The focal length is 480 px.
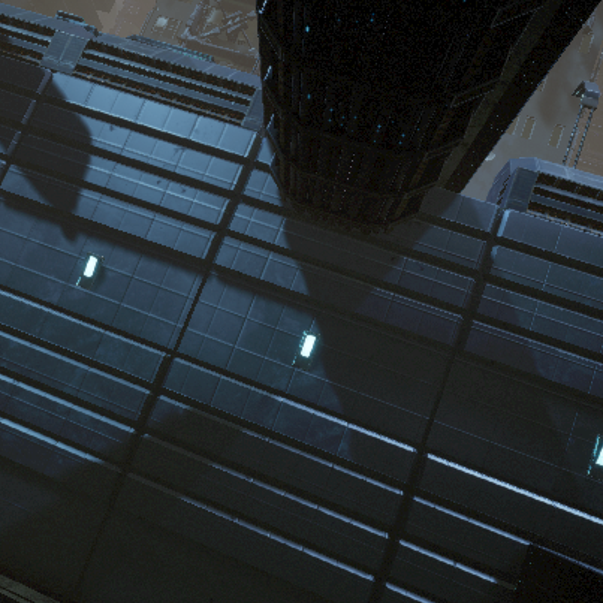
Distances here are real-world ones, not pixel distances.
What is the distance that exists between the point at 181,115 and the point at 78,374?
701 centimetres

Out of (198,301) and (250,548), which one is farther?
(198,301)

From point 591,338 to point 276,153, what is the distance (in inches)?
313

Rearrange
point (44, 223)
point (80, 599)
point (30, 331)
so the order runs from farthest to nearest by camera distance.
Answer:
1. point (44, 223)
2. point (30, 331)
3. point (80, 599)

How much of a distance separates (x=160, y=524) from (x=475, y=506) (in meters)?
6.72

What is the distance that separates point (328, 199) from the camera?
10.8 metres

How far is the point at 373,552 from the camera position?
9.81 m

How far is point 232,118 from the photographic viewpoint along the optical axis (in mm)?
12930

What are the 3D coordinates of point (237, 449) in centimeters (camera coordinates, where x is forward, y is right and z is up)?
(1026, -145, -331)

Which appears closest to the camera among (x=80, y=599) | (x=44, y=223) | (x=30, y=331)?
(x=80, y=599)

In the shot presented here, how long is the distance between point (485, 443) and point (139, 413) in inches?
303

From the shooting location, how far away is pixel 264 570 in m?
9.59

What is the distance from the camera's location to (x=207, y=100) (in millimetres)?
13027

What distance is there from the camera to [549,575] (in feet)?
29.5

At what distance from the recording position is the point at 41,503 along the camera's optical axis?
9.92 meters

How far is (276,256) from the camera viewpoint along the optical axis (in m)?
11.5

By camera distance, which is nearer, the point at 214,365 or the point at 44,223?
the point at 214,365

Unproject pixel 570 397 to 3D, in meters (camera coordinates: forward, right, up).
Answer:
(11.11, 5.79, -2.16)

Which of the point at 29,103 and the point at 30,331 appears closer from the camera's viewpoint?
the point at 30,331

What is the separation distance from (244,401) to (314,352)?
199 centimetres

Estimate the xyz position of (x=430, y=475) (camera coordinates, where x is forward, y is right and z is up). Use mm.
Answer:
(10304, 2699, -3742)

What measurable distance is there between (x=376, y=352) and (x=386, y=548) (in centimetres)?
423

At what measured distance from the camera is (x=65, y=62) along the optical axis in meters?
13.2
